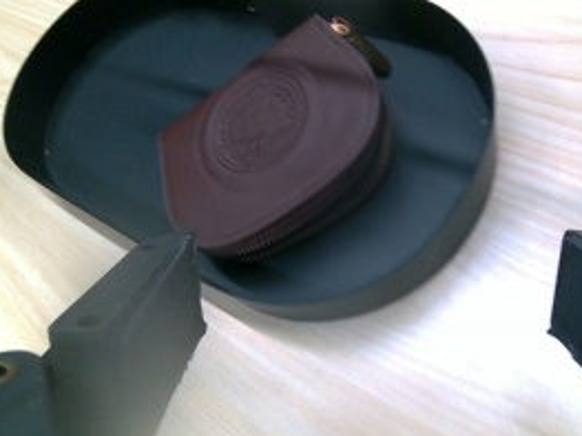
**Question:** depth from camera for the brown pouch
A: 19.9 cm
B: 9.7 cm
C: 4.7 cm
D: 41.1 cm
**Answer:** A

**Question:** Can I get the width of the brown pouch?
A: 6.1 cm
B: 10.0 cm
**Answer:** B

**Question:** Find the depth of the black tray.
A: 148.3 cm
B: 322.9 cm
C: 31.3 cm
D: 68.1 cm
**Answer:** C

